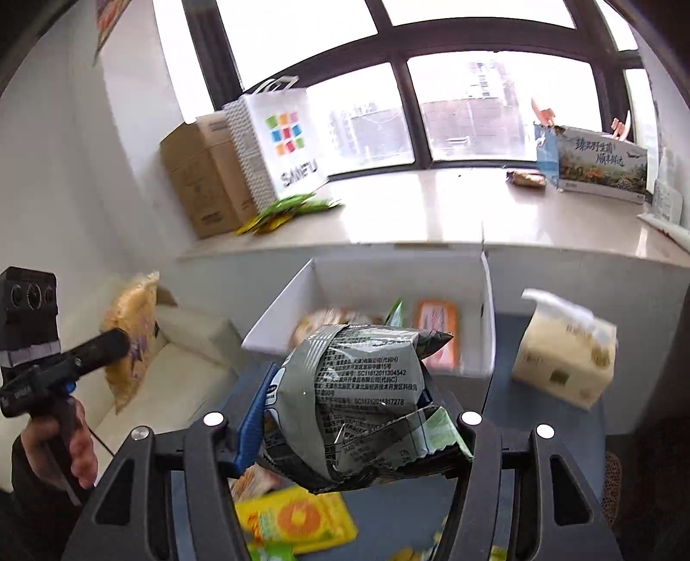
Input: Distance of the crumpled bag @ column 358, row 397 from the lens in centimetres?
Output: Around 8.6 cm.
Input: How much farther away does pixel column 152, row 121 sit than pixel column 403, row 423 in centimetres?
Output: By about 51.7 cm.
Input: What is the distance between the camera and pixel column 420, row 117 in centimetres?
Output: Looks like 68.4 cm.
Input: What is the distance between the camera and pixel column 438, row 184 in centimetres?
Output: Pixel column 438, row 184 sits about 61.2 cm away.
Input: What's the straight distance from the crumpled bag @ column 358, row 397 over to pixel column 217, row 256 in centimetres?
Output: 67.2 cm or so.
